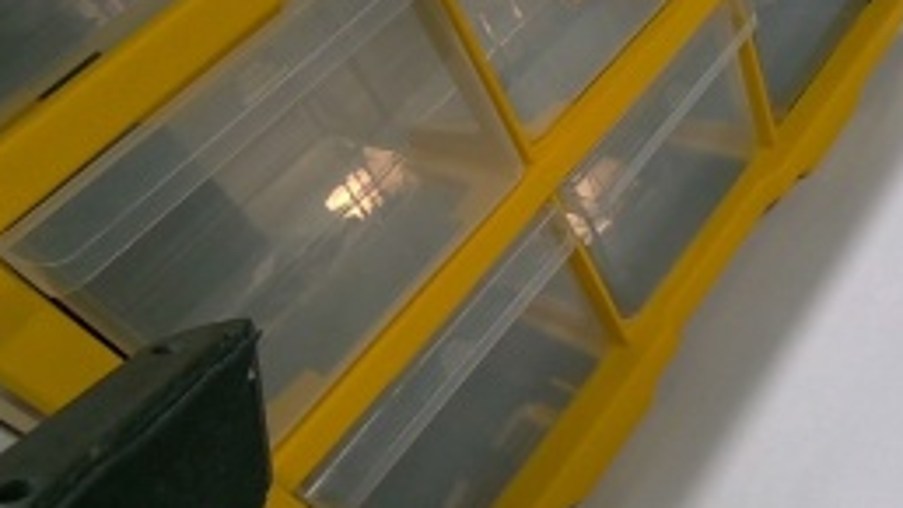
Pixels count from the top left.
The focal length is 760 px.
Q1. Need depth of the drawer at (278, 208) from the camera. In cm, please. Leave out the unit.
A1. 18.5

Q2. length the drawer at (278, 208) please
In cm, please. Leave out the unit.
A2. 11.5

